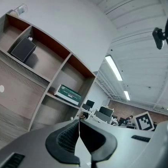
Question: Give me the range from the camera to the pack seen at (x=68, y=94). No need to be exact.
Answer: It's 34 centimetres away.

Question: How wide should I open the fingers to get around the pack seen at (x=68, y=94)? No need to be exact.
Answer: It measures about 8 centimetres.

